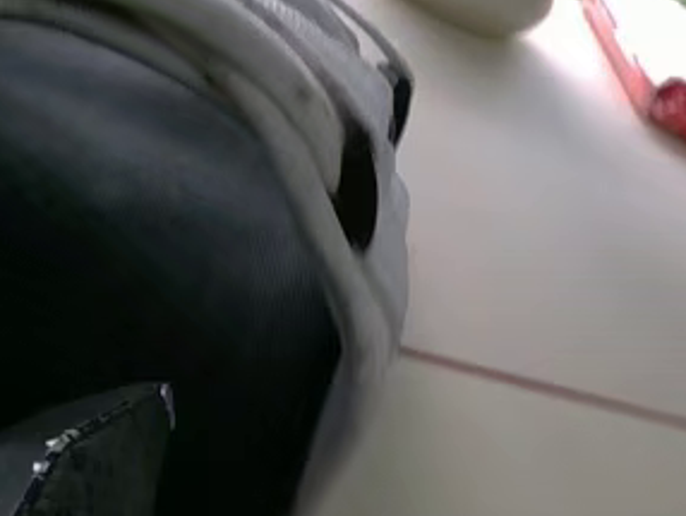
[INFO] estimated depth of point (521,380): 18.8 cm.
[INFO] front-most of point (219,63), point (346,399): Point (219,63).
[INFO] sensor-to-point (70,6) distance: 9.6 cm.
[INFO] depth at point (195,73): 9.9 cm.
